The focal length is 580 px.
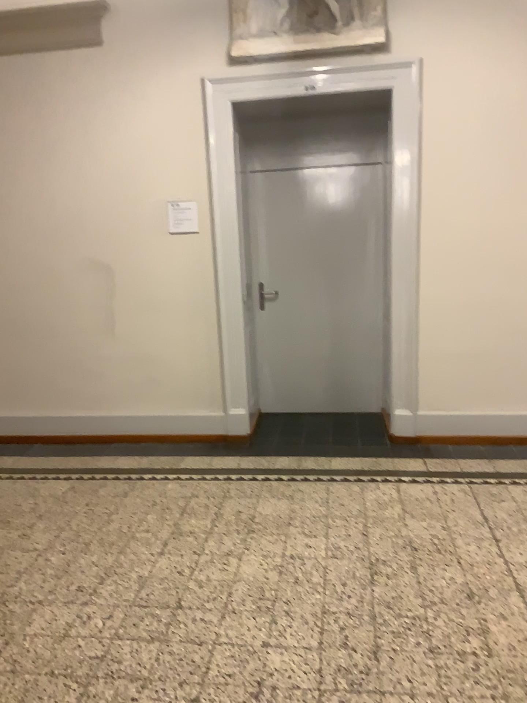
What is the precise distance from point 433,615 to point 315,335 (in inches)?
107

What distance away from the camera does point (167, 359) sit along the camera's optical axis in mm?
4285

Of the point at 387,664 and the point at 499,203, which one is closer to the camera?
the point at 387,664

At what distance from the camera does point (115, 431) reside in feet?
14.5

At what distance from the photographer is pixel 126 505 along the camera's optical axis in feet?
11.0

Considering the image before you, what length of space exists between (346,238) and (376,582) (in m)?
2.77

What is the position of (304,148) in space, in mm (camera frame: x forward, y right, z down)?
(4453, 323, -1489)

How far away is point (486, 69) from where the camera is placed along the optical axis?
11.9ft

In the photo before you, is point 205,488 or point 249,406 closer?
point 205,488

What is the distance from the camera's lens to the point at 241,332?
4.19m

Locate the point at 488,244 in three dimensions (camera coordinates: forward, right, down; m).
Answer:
(3.82, 1.48, -0.65)

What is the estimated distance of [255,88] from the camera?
3.78m

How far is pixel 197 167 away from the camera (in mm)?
3986

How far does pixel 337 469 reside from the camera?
3.72 meters

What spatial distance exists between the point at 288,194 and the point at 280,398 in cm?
166

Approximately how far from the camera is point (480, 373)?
13.1 ft

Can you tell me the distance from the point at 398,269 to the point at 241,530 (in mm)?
1991

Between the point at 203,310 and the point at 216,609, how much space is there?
7.36 ft

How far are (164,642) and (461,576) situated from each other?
1280 millimetres

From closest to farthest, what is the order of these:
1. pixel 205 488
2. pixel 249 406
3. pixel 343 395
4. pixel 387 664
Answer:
pixel 387 664
pixel 205 488
pixel 249 406
pixel 343 395

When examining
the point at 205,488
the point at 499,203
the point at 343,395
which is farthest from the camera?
the point at 343,395

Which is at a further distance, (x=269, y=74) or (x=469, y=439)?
(x=469, y=439)

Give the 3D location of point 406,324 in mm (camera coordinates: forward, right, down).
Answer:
(3965, 977, -134)
